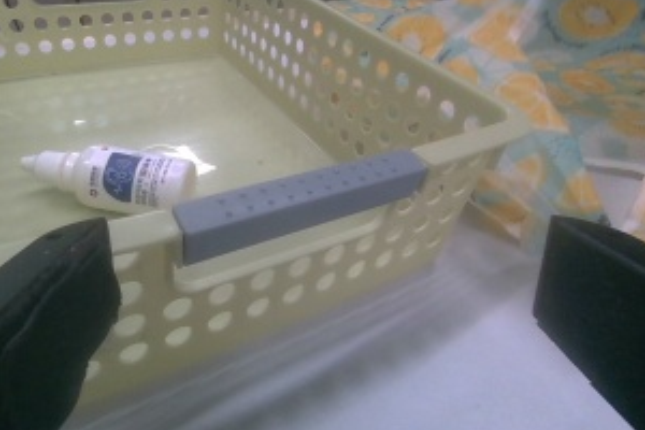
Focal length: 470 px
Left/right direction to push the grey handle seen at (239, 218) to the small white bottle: left.
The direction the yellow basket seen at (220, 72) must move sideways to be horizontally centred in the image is right.
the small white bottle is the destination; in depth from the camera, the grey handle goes farther
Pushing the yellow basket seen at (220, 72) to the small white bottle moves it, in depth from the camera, closer
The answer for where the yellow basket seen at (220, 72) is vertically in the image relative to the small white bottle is up.
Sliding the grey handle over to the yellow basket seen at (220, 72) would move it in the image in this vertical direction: up.
